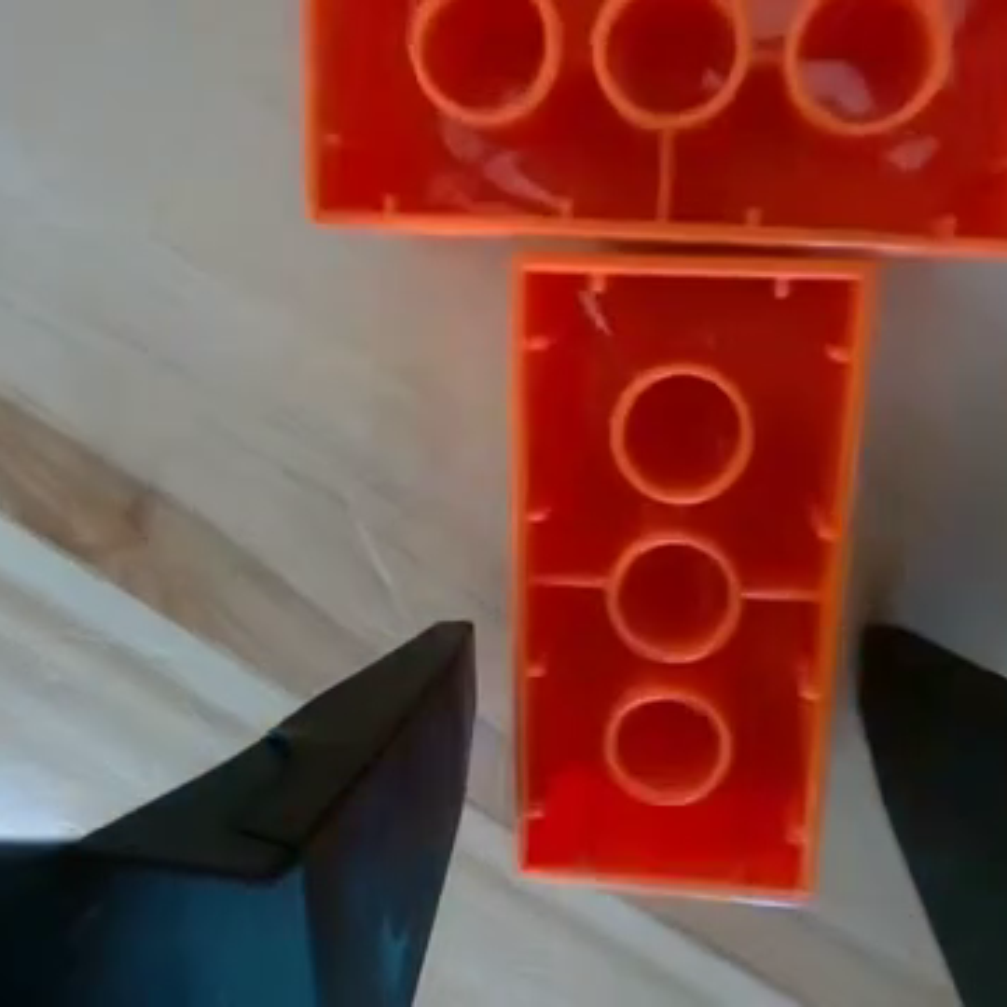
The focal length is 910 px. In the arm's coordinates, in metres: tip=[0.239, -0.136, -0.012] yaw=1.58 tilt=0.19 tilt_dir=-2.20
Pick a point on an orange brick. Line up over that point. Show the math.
Orange brick: at (686, 572)
Going straight down, the gripper lands at: (686, 669)
Gap right in the picture ≈ 0.000 m
Gap up in the picture ≈ 0.016 m
Picture right, in the arm's axes = (cos(yaw), sin(yaw)) = (cos(1.58), sin(1.58)) = (-0.009, 1.000)
Picture up, in the arm's axes = (-sin(yaw), cos(yaw)) = (-1.000, -0.009)
Move = gap right × picture right + gap up × picture up = 0.000 × (-0.009, 1.000) + 0.016 × (-1.000, -0.009) = (-0.016, 0.000) m
New position = tip + move = (0.239, -0.136) + (-0.016, 0.000) = (0.223, -0.136) m
Distance to move = √((-0.016)² + 0.000²) = 0.016 m
Lined up already (within 0.02 m)? 0.016 < 0.02, so yes
